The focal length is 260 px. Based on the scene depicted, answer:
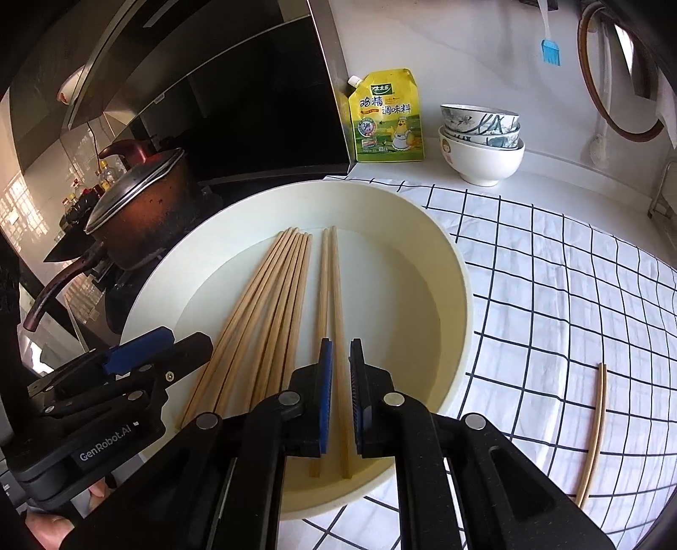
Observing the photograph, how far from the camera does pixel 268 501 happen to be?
41 millimetres

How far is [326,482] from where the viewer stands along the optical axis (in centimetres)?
12.9

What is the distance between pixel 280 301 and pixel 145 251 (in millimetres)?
209

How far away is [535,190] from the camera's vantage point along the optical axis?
1.007 feet

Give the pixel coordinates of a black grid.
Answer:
(571, 296)

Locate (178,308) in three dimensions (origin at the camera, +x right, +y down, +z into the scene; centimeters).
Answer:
(-18.0, 2.2, 24.9)

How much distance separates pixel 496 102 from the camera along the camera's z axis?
28.7 cm

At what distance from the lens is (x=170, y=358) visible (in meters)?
0.108

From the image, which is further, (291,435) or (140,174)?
(140,174)

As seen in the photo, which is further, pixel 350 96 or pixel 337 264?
pixel 350 96

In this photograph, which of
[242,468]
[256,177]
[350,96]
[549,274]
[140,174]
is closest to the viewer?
[242,468]

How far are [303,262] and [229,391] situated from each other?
0.458 feet

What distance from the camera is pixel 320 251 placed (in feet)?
0.865

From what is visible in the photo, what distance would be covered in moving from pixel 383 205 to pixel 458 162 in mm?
183

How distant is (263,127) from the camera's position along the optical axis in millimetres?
411

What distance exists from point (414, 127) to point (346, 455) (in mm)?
463

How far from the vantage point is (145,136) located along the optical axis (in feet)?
1.648

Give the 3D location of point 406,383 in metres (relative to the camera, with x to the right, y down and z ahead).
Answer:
(0.046, 0.065, 0.166)
